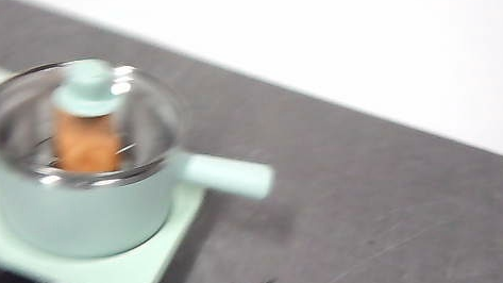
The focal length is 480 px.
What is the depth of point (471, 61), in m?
0.70
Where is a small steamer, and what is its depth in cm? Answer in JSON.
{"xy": [79, 211], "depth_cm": 35.8}
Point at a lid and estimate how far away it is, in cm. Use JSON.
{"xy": [87, 94], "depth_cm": 36.5}
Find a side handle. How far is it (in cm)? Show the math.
Pixel: (229, 177)
Endpoints: (179, 168), (274, 184)
Apparent size = sqrt((274 - 179)^2 + (184 - 168)^2) = 96 px
Real size: about 8.4 cm
Distance = focal length * real size / apparent size = 480 * 8.4 / 96 = 42.0 cm
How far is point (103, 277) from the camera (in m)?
0.39
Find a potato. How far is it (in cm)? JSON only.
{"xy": [85, 146], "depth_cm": 38.6}
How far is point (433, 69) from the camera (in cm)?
72.3
